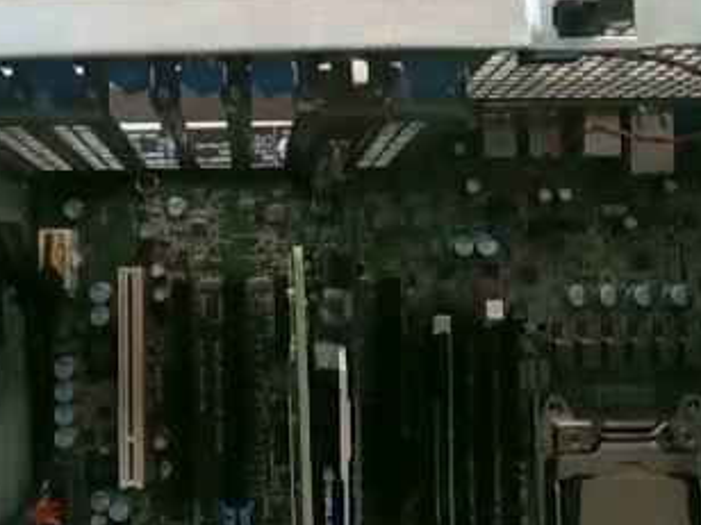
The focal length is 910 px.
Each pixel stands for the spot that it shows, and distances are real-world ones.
How far is the point at [265, 62] from the point at [35, 312]? Round it. Say it as you would aloud. six inches
please estimate depth for the point at [265, 62]
Round it. Say it as you would aloud. ten inches
Estimate the distance from the camera to the point at [108, 414]. Round it. Say it as you would aloud. fourteen inches
